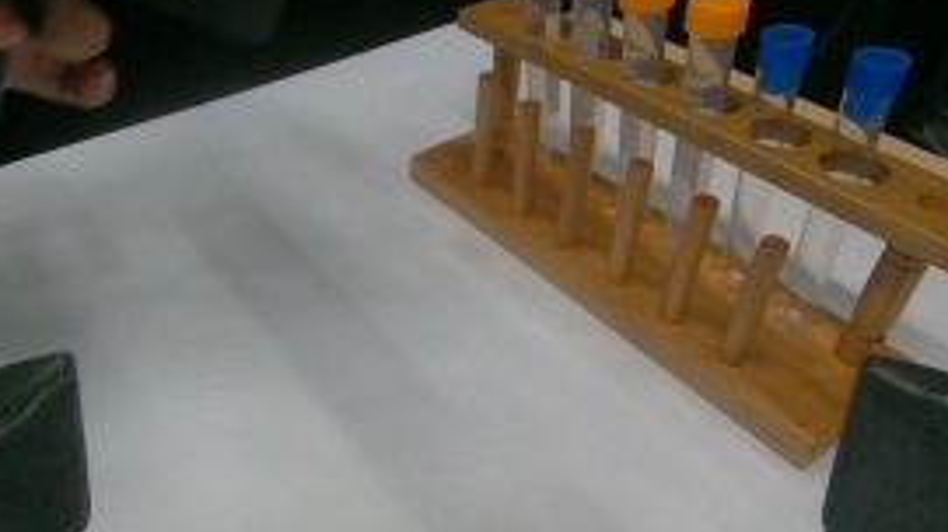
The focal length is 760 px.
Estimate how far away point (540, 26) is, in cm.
34.5
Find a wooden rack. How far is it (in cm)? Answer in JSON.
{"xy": [771, 369], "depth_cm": 29.1}
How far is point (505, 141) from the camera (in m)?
0.39
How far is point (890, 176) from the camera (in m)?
0.26
